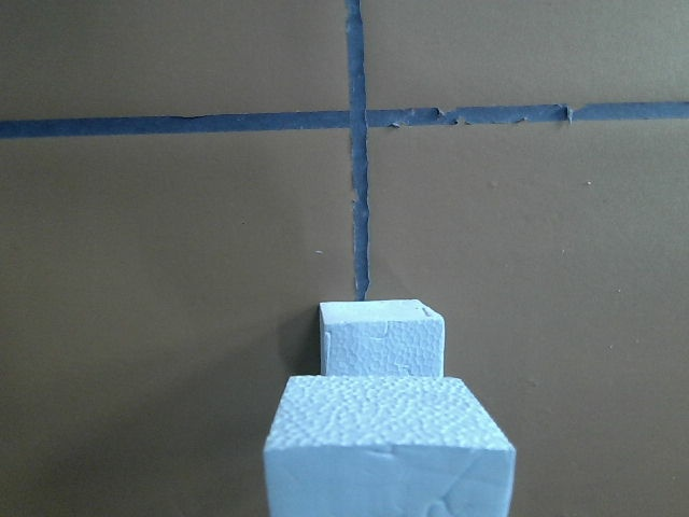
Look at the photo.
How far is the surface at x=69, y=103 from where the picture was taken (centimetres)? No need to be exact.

28

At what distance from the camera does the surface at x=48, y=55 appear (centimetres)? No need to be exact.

28

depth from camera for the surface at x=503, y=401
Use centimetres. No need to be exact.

31

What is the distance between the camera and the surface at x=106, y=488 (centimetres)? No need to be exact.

30

